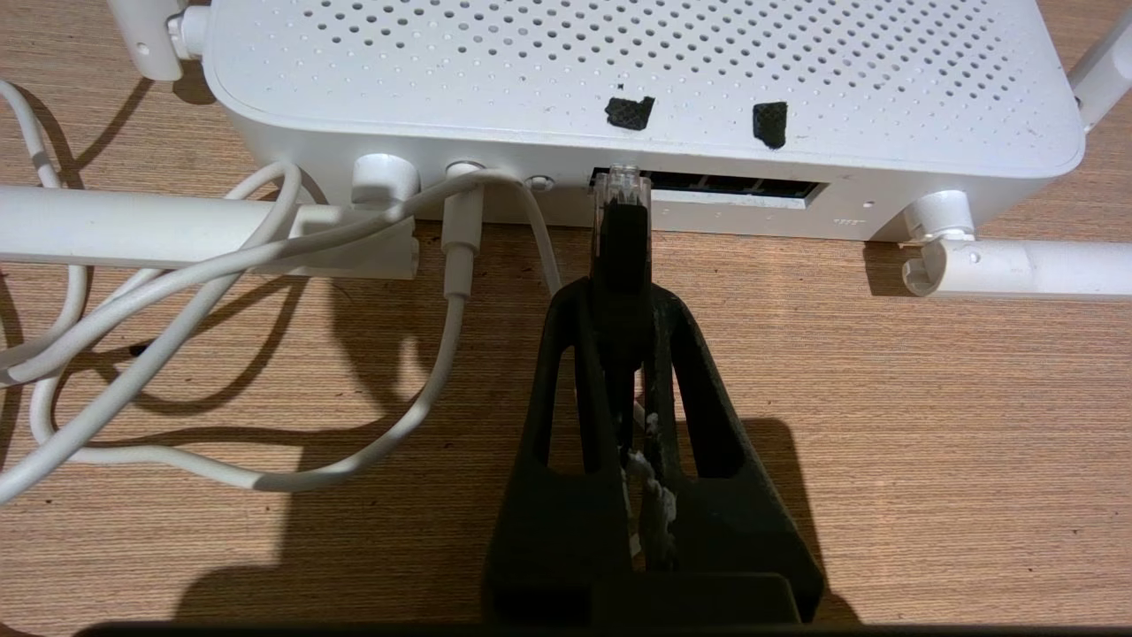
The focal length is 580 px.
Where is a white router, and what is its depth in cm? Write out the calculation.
Position in the image: (867, 120)
Edges: (249, 148), (1084, 148)
Apparent size = 1084 - 249 = 835 px
Actual size ~ 18.1 cm
Depth = focal length * actual size / apparent size = 580 * 18.1 / 835 = 12.6 cm
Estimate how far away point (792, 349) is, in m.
0.146
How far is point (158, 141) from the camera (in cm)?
14.1
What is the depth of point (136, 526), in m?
0.112
